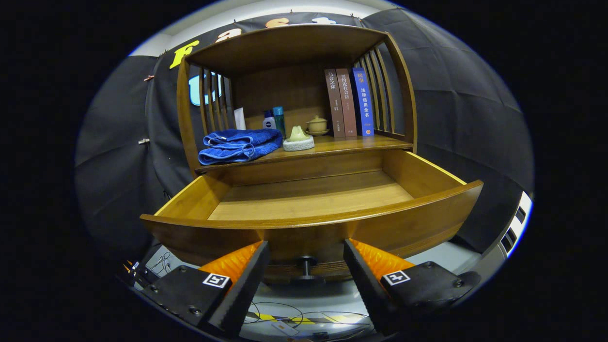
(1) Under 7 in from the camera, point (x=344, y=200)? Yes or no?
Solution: no
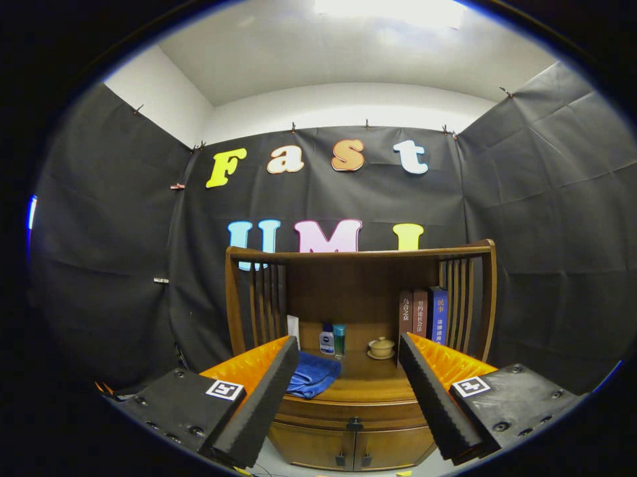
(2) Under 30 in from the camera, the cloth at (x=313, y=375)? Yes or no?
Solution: yes
